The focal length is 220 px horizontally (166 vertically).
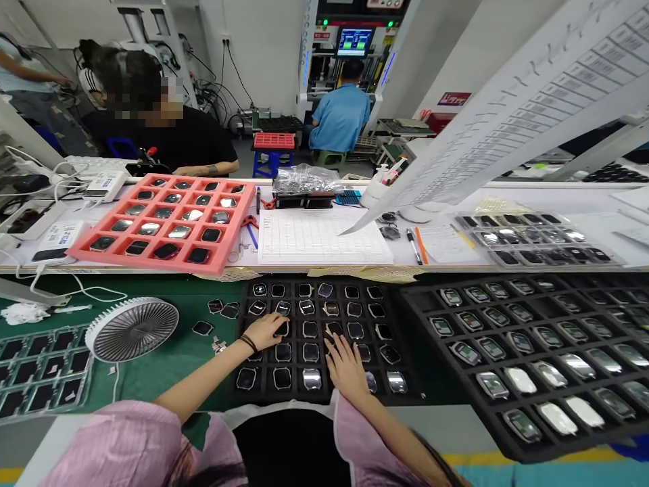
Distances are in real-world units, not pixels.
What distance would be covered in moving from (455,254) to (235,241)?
512 millimetres

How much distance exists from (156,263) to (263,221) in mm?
270

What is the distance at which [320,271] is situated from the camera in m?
0.499

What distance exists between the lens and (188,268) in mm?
376

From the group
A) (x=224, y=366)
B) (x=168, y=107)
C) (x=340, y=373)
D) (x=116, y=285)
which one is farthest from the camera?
(x=168, y=107)

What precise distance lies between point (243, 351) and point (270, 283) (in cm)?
27.2

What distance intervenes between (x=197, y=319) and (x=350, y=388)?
1.429 feet

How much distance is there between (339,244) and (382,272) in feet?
0.435

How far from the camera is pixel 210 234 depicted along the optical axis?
0.439 m

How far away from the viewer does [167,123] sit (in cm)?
73.5

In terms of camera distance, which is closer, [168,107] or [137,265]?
[137,265]

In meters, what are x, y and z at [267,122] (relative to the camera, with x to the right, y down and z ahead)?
(-0.576, -1.611, 2.111)

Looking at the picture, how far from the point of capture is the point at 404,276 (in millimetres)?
584

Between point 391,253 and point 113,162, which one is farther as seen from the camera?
point 113,162

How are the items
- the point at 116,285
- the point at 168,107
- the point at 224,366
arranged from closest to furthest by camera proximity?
1. the point at 224,366
2. the point at 116,285
3. the point at 168,107

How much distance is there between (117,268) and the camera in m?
0.377

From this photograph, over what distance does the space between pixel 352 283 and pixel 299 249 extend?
0.296 metres

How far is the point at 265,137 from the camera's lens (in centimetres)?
192.7

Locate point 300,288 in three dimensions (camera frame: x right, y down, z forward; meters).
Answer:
(-0.076, 0.181, 0.651)

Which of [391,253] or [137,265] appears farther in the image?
[391,253]

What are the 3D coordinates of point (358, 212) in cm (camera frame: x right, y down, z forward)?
(8.8, -10.9, 61.7)

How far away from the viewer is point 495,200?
777 mm

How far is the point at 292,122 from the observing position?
7.039 ft
